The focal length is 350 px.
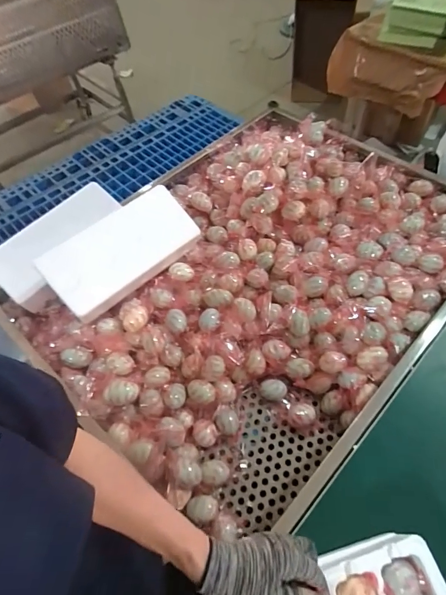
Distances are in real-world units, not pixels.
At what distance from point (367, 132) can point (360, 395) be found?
5.823ft

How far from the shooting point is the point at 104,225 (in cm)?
77.9

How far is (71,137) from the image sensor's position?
8.404 feet

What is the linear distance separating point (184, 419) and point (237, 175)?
623 mm

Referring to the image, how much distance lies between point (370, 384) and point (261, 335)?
0.24 m

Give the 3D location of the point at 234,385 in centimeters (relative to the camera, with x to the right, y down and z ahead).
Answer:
(2.8, 19.2, 75.2)

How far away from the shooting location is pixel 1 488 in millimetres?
234

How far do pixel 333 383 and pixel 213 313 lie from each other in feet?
0.95

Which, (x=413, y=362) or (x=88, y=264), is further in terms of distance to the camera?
(x=88, y=264)

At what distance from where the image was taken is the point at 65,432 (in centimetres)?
33.0

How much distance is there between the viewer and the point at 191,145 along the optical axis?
135.3cm

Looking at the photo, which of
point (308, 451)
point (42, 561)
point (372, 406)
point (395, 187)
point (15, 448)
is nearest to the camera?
point (42, 561)

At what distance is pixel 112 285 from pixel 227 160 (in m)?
0.53

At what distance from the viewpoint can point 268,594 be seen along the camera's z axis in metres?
0.32

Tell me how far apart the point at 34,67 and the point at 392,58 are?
1523 mm

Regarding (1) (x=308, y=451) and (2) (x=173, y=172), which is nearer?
(1) (x=308, y=451)

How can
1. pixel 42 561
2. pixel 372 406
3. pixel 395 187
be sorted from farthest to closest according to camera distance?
pixel 395 187, pixel 372 406, pixel 42 561

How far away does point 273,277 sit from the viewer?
0.83 meters

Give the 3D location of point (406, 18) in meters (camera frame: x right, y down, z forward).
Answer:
(0.585, -0.879, 1.112)

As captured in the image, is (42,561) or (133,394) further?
(133,394)

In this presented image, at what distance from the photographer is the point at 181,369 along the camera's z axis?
2.484ft

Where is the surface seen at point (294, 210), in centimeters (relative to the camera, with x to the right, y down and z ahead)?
(17.7, -21.1, 86.2)

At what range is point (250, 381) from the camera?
0.76m
